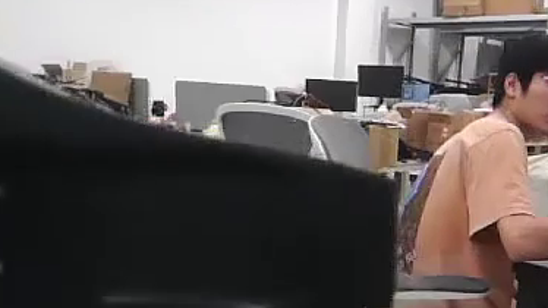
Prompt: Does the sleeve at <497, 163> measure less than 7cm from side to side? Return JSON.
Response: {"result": false}

